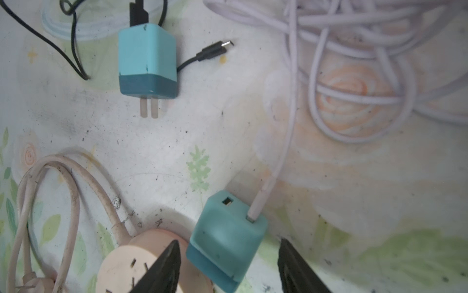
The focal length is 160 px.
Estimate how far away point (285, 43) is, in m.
0.110
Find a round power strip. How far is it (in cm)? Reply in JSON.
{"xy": [127, 263], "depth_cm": 12.6}
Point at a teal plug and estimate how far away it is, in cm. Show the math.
Position in the image: (226, 238)
Endpoints: (195, 226), (254, 255)
Size in pixels = sqrt((254 - 195)^2 + (255 - 226)^2) = 66 px
Actual size: about 4.1 cm
Depth = focal length * actual size / size in pixels = 160 * 4.1 / 66 = 9.9 cm
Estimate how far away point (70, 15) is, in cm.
19.7
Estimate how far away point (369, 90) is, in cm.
9.5
